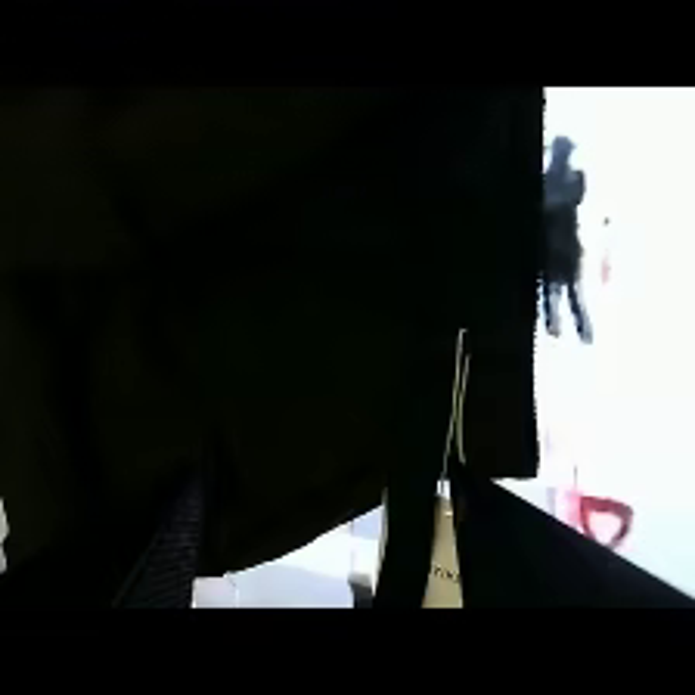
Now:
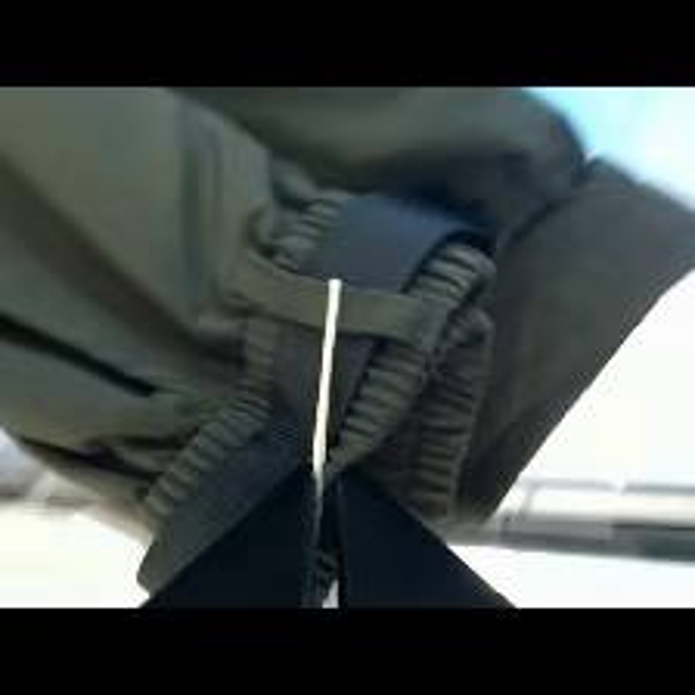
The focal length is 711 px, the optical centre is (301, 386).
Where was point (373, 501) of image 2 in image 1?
on the gripper
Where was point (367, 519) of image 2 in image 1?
on the gripper
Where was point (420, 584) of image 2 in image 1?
on the gripper
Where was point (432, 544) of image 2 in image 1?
on the gripper
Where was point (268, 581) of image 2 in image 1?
on the gripper
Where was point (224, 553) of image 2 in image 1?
on the gripper
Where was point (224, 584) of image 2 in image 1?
on the gripper
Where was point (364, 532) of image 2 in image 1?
on the gripper
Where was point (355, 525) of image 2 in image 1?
on the gripper
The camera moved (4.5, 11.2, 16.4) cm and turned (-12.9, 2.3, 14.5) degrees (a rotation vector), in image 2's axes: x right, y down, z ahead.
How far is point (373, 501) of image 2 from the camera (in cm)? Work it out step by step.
In image 1: it moves with the camera, so can't triangulate
Depth ≈ 13.6 cm
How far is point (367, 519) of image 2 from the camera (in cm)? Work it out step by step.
In image 1: it moves with the camera, so can't triangulate
Depth ≈ 12.9 cm
